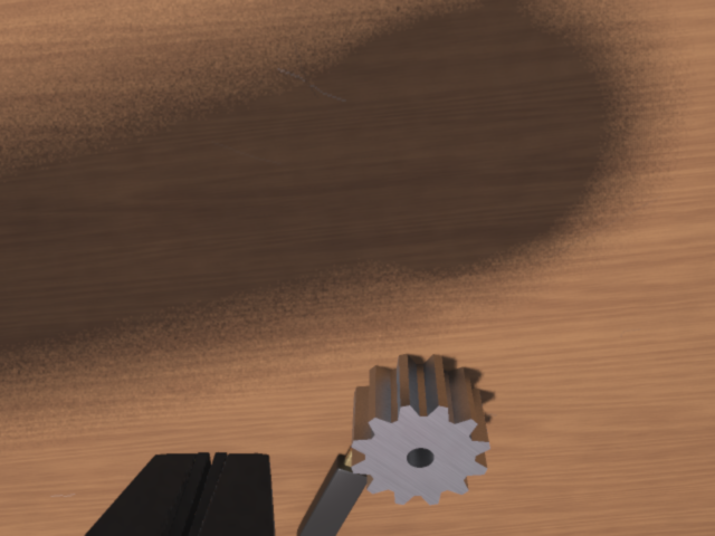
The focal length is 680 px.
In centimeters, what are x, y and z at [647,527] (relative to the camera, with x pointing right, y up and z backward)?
(10.8, -9.7, -24.7)

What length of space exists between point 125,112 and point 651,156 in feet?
0.444

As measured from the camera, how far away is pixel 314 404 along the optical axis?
221 millimetres

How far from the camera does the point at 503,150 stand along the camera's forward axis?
0.573 ft

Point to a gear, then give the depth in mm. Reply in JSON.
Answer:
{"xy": [418, 421], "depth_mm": 192}

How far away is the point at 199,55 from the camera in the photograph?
0.165 metres

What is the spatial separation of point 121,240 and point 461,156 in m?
0.096

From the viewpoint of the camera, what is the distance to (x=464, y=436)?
0.194 m

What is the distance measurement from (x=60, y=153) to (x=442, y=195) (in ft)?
0.326

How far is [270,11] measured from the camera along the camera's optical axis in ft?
0.523

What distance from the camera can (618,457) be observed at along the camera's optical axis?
0.753 ft

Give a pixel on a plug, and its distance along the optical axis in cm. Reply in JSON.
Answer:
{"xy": [333, 499], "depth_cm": 23.3}

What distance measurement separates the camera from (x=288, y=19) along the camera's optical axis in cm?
16.0

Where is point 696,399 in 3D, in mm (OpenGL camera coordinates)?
(111, -43, -215)

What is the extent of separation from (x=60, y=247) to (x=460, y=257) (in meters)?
0.111

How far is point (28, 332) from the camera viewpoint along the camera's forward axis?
0.686 ft
